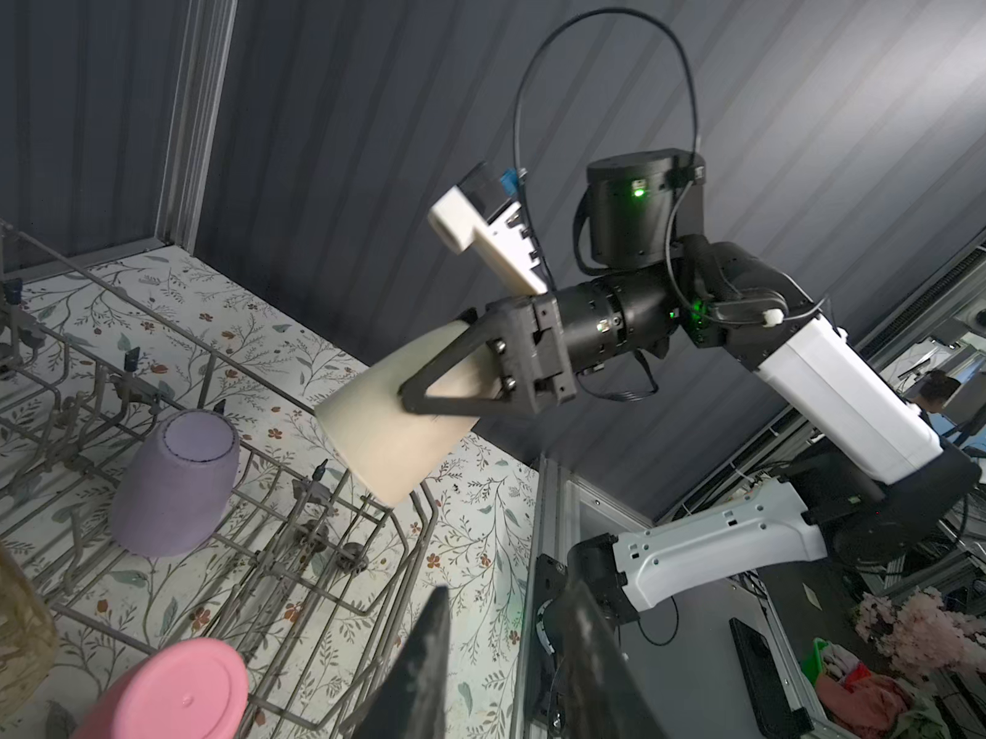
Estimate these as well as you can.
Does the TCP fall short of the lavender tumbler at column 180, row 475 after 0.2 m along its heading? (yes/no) No.
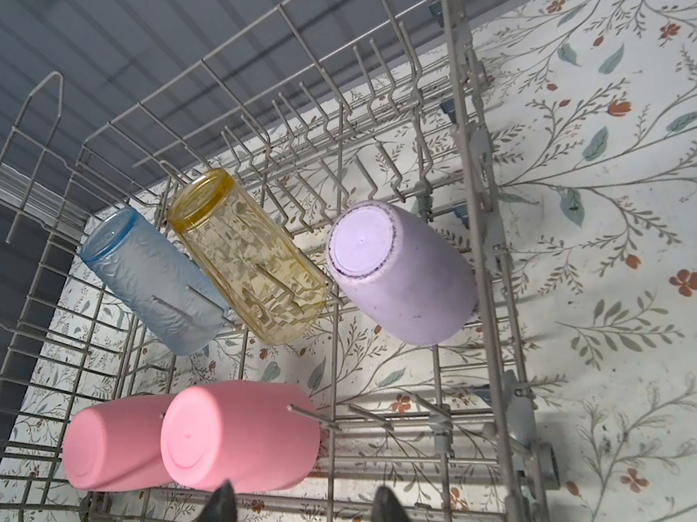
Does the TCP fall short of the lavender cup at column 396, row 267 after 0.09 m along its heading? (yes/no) Yes.
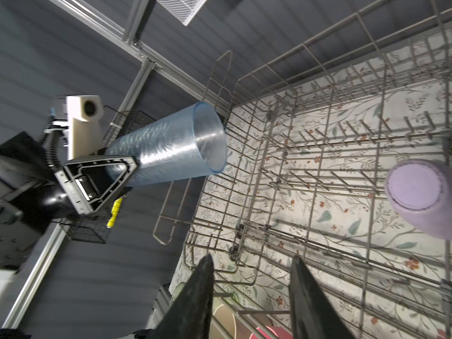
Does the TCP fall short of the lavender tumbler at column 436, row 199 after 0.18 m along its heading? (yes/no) No.
